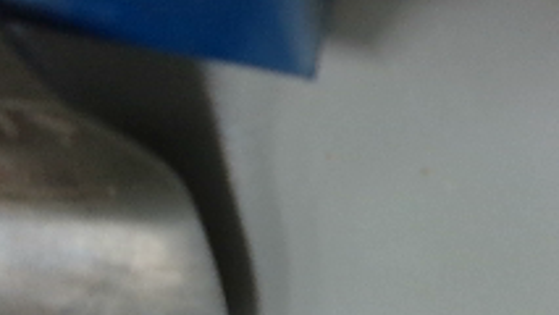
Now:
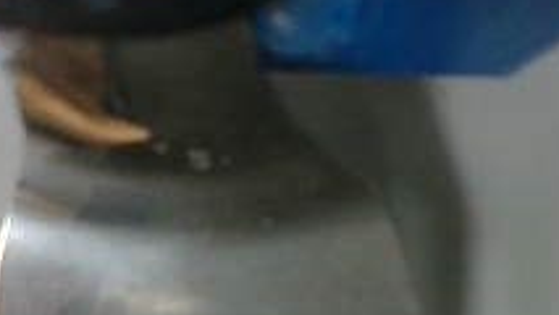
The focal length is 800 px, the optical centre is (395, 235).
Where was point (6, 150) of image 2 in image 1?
out of view
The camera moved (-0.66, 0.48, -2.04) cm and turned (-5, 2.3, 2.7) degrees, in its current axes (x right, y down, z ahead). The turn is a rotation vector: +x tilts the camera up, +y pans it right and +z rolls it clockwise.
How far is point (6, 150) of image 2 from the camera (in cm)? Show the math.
In image 1: out of view, so can't triangulate
Depth by eye ≈ 9.2 cm
